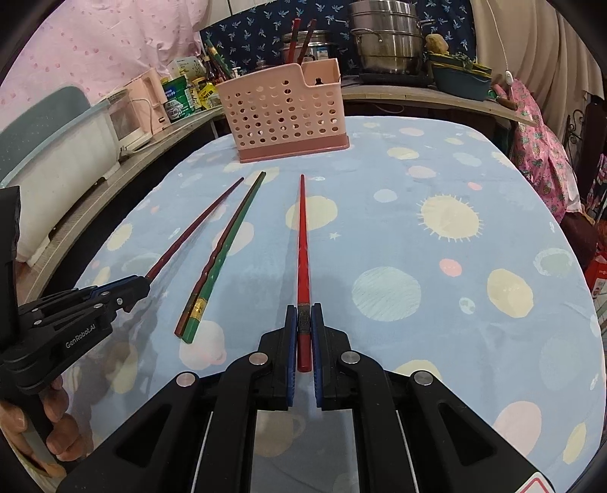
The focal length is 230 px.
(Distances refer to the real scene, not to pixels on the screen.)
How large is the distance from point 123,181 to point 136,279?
0.34 metres

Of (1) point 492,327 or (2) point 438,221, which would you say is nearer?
(1) point 492,327

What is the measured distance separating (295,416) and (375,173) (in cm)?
26.3

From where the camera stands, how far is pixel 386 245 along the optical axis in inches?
7.40

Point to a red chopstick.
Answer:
(302, 243)

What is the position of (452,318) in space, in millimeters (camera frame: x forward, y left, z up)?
(132, -99, -43)

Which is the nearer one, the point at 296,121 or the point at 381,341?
the point at 381,341

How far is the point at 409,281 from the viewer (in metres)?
0.16

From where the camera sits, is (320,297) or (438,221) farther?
(438,221)

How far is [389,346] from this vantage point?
5.19 inches

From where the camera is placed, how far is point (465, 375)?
104 mm

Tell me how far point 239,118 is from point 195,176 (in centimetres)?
13.6

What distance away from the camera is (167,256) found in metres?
0.21

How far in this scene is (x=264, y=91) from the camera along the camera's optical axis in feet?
0.91

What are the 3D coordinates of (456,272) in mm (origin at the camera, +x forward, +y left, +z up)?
(155, -117, -14)

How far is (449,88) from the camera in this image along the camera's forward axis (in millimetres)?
535

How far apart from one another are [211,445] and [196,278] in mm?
186

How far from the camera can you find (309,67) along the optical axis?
0.950 ft
